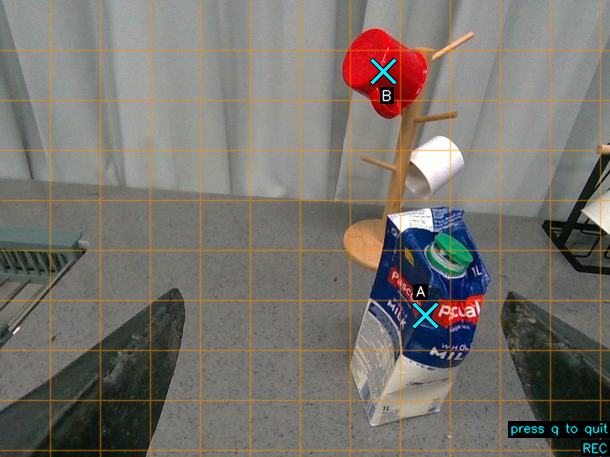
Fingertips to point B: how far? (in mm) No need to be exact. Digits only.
356
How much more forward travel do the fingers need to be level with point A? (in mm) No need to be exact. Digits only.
128
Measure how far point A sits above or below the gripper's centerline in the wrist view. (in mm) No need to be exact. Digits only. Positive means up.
-120
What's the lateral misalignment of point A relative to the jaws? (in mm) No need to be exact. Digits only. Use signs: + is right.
77
